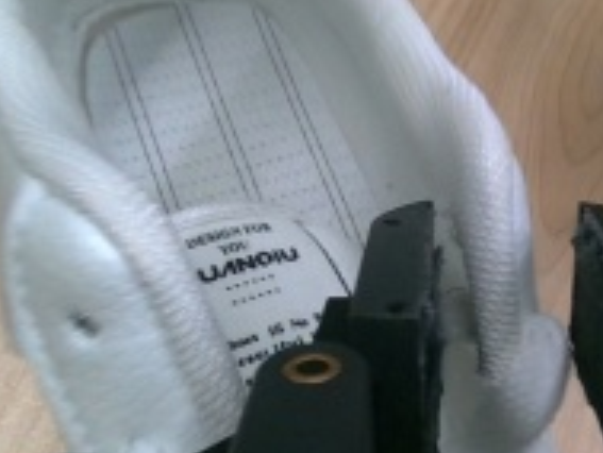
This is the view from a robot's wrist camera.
> The padded collar @ (496, 231) — depth (mm)?
104 mm
> Find the distance between the point at (563, 173) and the camera. (Unit: mm)
221 mm
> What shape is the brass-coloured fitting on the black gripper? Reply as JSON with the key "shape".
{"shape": "ring"}
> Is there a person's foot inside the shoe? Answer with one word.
No
> Of the point at (355, 365) and the point at (454, 406), which sits deeper in the scene?
The point at (454, 406)
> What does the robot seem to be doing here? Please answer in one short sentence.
It seems to be reaching in to grip the edge of a white shoe.
